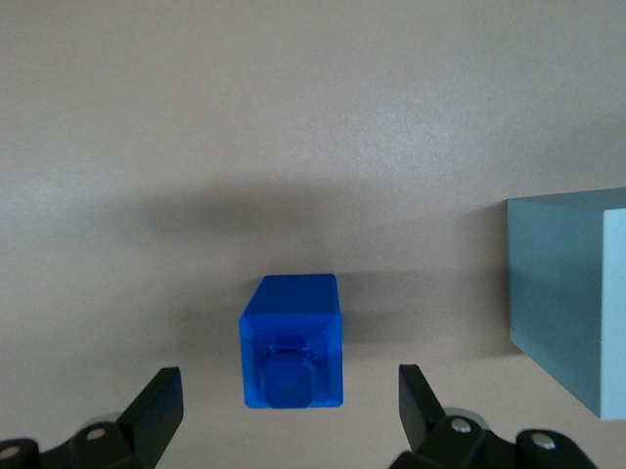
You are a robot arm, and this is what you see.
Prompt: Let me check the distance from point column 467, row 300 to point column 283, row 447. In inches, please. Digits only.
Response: 6.2

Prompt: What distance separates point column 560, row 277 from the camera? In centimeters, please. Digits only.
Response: 17.4

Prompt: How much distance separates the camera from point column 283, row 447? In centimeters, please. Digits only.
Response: 25.3

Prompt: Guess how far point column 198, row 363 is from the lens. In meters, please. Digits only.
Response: 0.246

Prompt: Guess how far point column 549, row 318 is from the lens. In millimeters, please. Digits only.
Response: 185

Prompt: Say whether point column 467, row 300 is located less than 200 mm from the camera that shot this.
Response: No.

